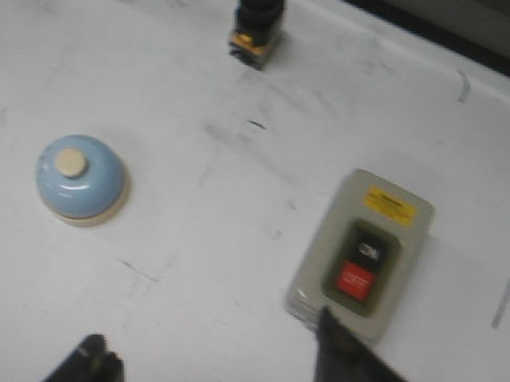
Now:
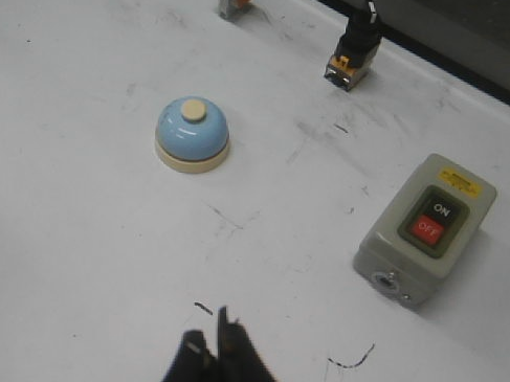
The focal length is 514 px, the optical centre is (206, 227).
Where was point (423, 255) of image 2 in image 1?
[352, 315]
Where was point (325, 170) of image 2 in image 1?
[243, 186]
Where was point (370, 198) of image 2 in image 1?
[297, 213]
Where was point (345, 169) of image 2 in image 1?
[265, 180]
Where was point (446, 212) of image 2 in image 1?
[374, 254]
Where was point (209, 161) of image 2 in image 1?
[107, 212]
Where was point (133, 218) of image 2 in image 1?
[31, 297]
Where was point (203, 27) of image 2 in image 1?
[74, 9]
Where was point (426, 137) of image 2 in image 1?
[357, 117]
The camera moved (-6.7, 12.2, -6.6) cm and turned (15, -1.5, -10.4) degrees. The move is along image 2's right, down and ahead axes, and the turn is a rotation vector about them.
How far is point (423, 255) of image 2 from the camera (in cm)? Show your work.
In image 1: (352, 315)
Lens distortion: small
Corrected for the turn = (352, 315) rotated by (-15, 1.5, 10.4) degrees = (348, 494)
Shift in y = 494 − 255 = 239 px
Pixels from centre = 494 − 227 = 267 px
Depth = (focal length × move down − pixels from centre × move ahead) / shift = (514 × 12.2 − 267 × (-6.6)) / 239 = (6270.8 − (-1762.2)) / 239 = 8033 / 239 = 33.6 cm
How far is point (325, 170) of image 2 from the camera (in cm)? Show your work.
In image 1: (243, 186)
Lens distortion: small
Corrected for the turn = (243, 186) rotated by (-15, 1.5, 10.4) degrees = (252, 330)
Shift in y = 330 − 170 = 160 px
Pixels from centre = 330 − 227 = 103 px
Depth = (focal length × move down − pixels from centre × move ahead) / shift = (514 × 12.2 − 103 × (-6.6)) / 160 = (6270.8 − (-679.8)) / 160 = 6950.6 / 160 = 43.4 cm
